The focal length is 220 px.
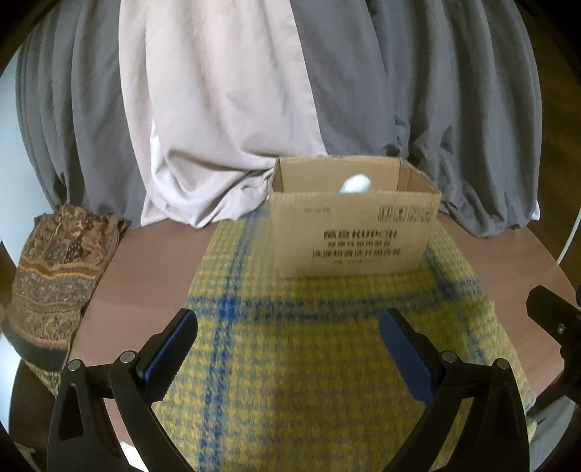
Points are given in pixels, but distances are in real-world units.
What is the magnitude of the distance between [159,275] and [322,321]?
32.9cm

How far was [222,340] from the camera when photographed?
10.93 inches

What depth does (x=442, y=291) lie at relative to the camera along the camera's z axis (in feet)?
0.98

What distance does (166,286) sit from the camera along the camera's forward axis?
373 millimetres

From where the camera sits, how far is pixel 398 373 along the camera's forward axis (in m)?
0.21

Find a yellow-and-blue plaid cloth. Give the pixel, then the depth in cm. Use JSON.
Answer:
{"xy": [309, 363], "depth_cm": 24.5}

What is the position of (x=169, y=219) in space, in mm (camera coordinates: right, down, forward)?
(-336, -77, 574)

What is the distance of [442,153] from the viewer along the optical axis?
0.44 metres

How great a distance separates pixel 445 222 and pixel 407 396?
0.43 meters

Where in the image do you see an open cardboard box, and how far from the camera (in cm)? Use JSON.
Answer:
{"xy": [354, 232], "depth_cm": 29.0}

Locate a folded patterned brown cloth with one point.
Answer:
(55, 276)

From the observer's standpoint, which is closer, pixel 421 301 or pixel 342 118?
pixel 421 301

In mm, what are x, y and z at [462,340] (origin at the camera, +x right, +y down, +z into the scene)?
(250, 134, 223)

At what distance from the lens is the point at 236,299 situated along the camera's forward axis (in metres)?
0.33

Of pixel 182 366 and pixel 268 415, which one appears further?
pixel 182 366

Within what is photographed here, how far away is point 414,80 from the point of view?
38.9 cm

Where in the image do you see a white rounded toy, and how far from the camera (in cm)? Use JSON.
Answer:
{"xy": [355, 183], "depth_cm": 27.3}

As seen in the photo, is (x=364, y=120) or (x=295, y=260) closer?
(x=295, y=260)

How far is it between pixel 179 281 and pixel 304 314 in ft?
0.79

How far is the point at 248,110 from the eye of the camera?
16.41 inches

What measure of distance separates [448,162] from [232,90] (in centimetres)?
55.6
